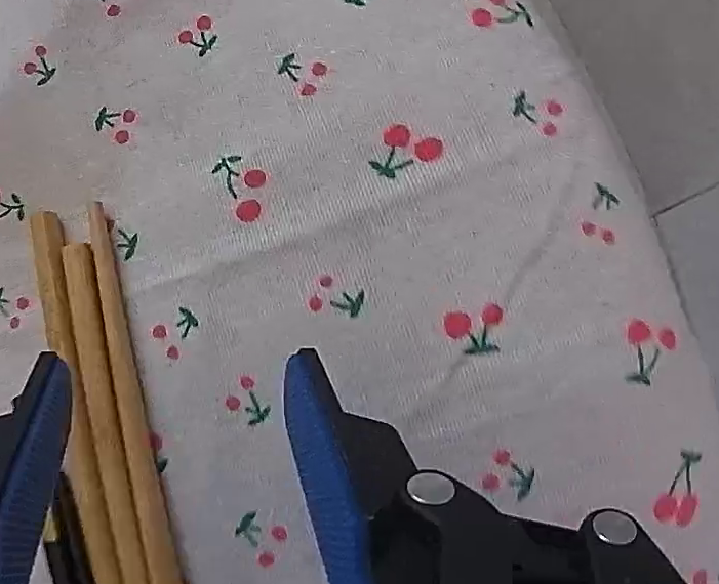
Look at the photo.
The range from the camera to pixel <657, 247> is 14.2 cm.
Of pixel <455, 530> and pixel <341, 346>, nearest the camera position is pixel <455, 530>.
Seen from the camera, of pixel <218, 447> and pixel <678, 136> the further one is pixel <678, 136>.
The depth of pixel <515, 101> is 14.5 cm.
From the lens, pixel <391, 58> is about 15.0 cm away.
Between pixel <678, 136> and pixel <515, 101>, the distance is 30.8 cm.
